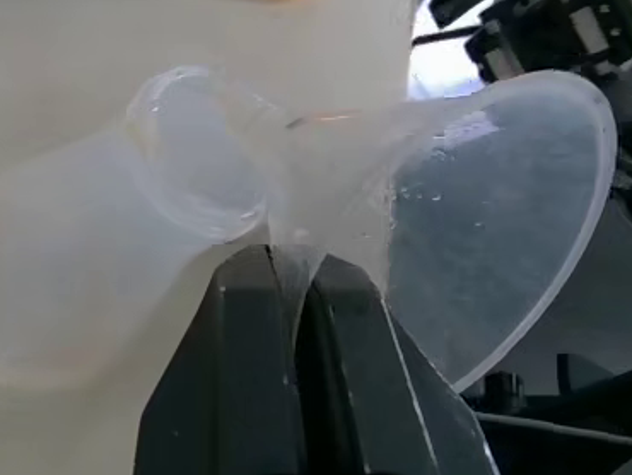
1. What distance is the spot at pixel (274, 26) from the camera at in inches? Format: JSON
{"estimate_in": 15.1}
2. How far does the camera sit from the spot at pixel (482, 286) in inches? Format: JSON
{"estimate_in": 5.3}
3. Range to the spot at pixel (345, 284) in inches? Format: JSON
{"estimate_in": 3.1}
4. What distance is there between the spot at pixel (491, 294) and the spot at pixel (607, 79) in inches? Format: JSON
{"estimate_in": 10.0}
5. In this picture, how far from the camera is the spot at pixel (545, 118) in inches? Format: JSON
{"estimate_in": 4.7}
6. Is the spot at pixel (364, 296) or the spot at pixel (607, 79) the nearer one? Format: JSON
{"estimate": "spot at pixel (364, 296)"}
